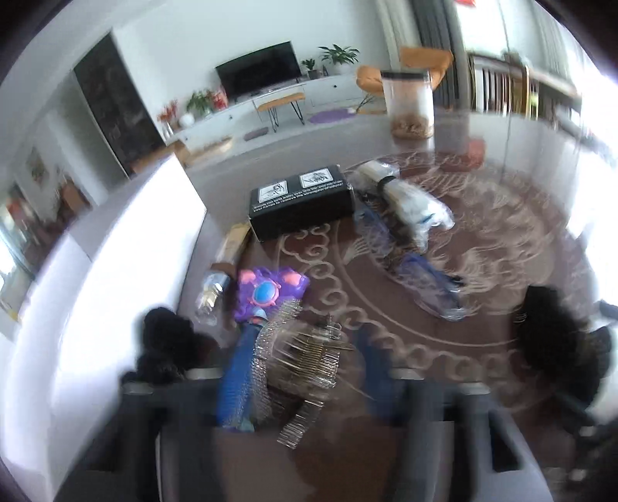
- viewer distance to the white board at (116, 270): 15.0 cm
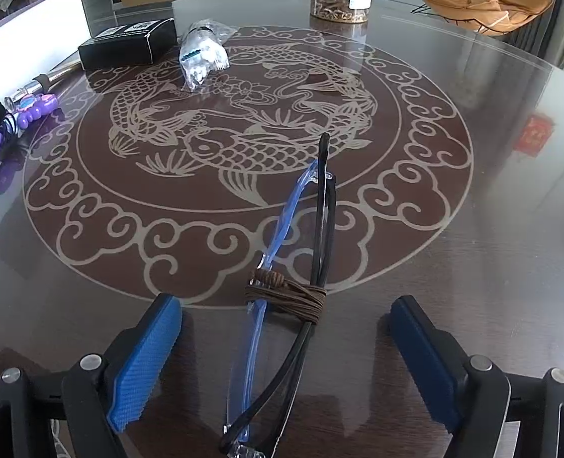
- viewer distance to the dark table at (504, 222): 14.6 cm
